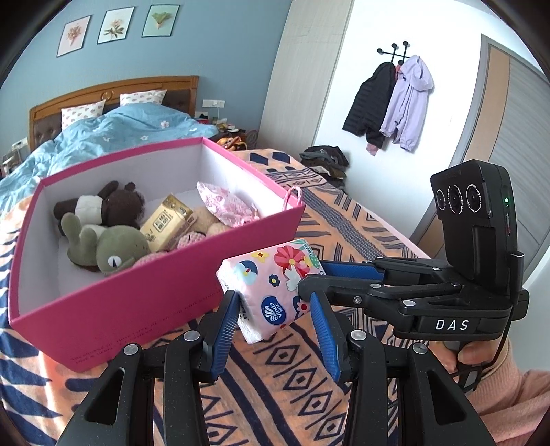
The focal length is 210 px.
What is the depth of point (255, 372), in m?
0.18
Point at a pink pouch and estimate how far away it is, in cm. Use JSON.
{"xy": [266, 276], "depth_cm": 12.8}
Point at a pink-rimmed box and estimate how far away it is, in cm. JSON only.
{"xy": [182, 288], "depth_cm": 15.8}
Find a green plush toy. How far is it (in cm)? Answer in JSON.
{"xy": [107, 249], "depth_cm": 16.9}
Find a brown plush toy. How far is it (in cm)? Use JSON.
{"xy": [115, 206], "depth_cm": 22.9}
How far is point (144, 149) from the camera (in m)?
0.26
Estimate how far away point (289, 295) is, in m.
0.13
